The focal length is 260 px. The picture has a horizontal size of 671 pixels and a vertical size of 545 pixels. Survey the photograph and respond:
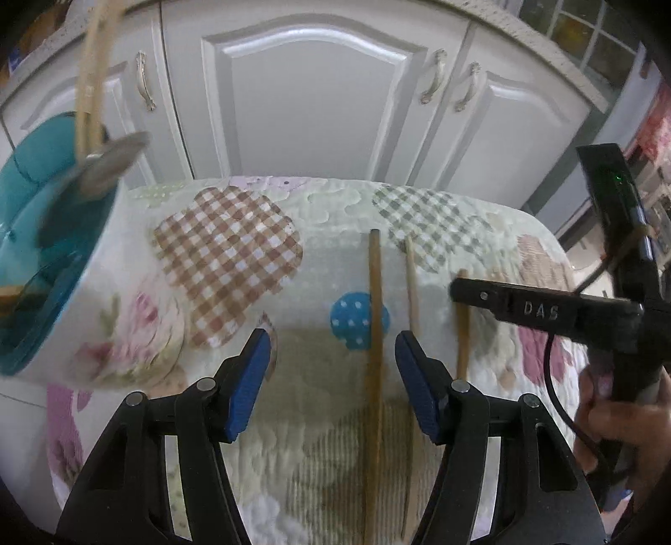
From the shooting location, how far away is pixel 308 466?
12.1 centimetres

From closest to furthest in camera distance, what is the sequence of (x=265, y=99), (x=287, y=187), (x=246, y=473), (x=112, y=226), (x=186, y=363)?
(x=112, y=226) → (x=246, y=473) → (x=186, y=363) → (x=287, y=187) → (x=265, y=99)

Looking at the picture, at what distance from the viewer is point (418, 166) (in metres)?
0.479

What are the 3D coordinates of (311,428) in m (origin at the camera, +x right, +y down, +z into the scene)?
(-0.012, 0.092, 0.134)

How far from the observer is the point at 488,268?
0.688 ft

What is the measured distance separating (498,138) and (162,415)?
634mm

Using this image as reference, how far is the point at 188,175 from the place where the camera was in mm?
411

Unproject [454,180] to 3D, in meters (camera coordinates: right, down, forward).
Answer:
(0.284, -0.217, 0.523)

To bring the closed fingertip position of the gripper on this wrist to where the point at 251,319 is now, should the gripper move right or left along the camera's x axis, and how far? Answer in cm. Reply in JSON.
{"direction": "left", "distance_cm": 5.3}

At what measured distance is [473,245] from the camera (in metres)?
0.220

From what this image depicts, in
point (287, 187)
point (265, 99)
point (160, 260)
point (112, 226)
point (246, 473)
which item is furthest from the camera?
point (265, 99)

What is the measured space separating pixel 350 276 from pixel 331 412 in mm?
96

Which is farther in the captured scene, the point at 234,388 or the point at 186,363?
the point at 186,363

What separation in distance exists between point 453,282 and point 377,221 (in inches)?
3.27

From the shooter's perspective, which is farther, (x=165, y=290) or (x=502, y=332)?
(x=502, y=332)

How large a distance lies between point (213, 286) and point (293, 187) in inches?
4.50

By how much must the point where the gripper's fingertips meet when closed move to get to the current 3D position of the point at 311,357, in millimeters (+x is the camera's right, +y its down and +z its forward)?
(-12, 18, 26)

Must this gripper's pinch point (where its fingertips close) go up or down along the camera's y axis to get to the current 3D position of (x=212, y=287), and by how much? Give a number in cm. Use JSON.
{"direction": "up", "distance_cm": 2.5}

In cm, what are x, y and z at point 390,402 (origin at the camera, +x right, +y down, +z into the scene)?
(3.7, 8.1, 14.6)

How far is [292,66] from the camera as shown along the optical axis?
276 millimetres

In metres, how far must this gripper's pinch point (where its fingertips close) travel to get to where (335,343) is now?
0.034

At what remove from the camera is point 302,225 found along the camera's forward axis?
205 mm

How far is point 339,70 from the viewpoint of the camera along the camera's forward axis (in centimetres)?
29.0

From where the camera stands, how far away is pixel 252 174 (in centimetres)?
44.6

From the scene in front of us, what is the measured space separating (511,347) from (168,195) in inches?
13.47

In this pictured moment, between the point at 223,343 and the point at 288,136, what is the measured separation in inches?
14.29

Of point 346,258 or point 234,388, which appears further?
point 346,258
